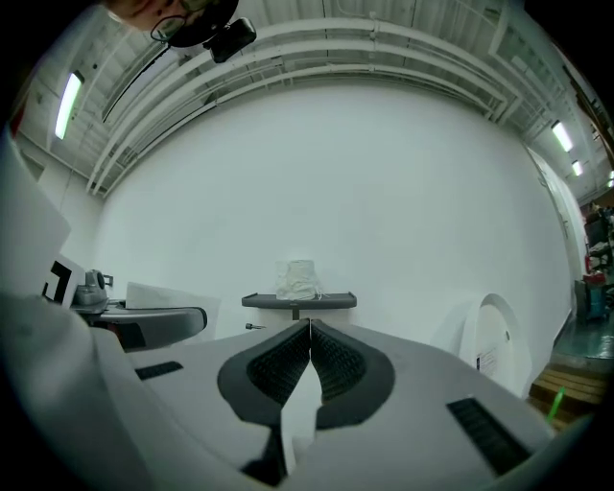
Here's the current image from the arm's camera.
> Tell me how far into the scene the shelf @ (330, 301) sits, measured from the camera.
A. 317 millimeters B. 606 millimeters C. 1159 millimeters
A
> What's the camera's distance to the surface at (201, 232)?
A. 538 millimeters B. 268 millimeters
A
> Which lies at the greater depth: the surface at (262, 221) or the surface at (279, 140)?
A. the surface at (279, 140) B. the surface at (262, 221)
A
